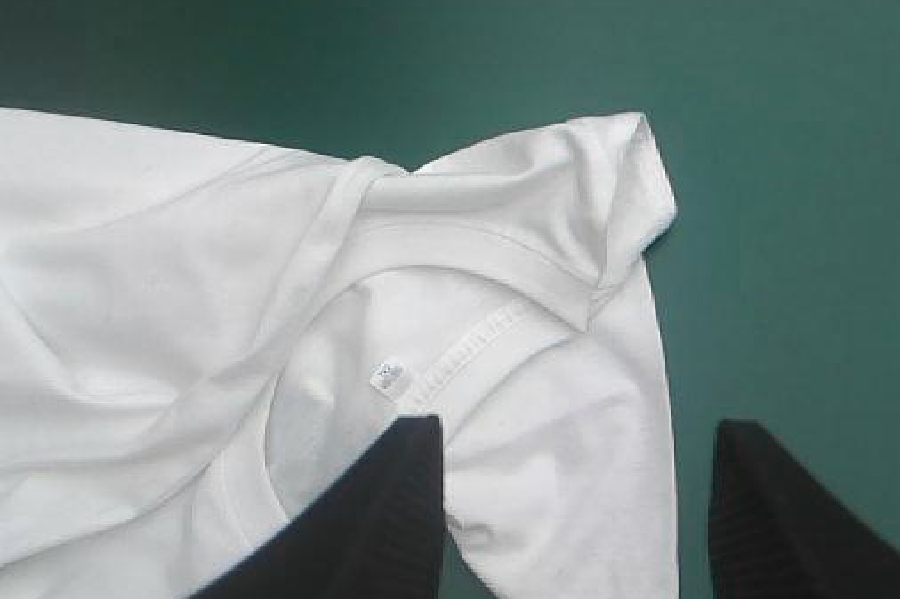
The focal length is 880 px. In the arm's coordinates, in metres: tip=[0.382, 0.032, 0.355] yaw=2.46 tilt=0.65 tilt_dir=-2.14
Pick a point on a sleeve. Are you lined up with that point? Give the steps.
Sleeve: pixel (559, 461)
Going straight down, the gripper lands at: (612, 501)
Offset right in the picture: about -0.024 m
Offset up in the picture: about 0.017 m
Picture right, in the arm's axes = (cos(yaw), sin(yaw)) = (cos(2.46), sin(2.46)) = (-0.777, 0.630)
Picture up, in the arm's axes = (-sin(yaw), cos(yaw)) = (-0.630, -0.777)
Move = offset right * picture right + offset up * picture up = -0.024 * (-0.777, 0.630) + 0.017 * (-0.630, -0.777) = (0.008, -0.028) m
Goal = tip + move = (0.382, 0.032) + (0.008, -0.028) = (0.390, 0.004) m
Distance to move = sqrt(0.008^2 + (-0.028)^2) = 0.029 m
Lined up (within 0.02 m)? 0.029 >= 0.02, so no
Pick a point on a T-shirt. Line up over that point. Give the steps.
T-shirt: pixel (226, 310)
Going straight down, the gripper lands at: (612, 501)
Offset right in the picture: about -0.178 m
Offset up in the picture: about 0.082 m
Picture right, in the arm's axes = (cos(yaw), sin(yaw)) = (cos(2.46), sin(2.46)) = (-0.777, 0.630)
Picture up, in the arm's axes = (-sin(yaw), cos(yaw)) = (-0.630, -0.777)
Move = offset right * picture right + offset up * picture up = -0.178 * (-0.777, 0.630) + 0.082 * (-0.630, -0.777) = (0.087, -0.176) m
Goal = tip + move = (0.382, 0.032) + (0.087, -0.176) = (0.469, -0.144) m
Distance to move = sqrt(0.087^2 + (-0.176)^2) = 0.196 m
Lined up already (within 0.02 m)? 0.196 >= 0.02, so no
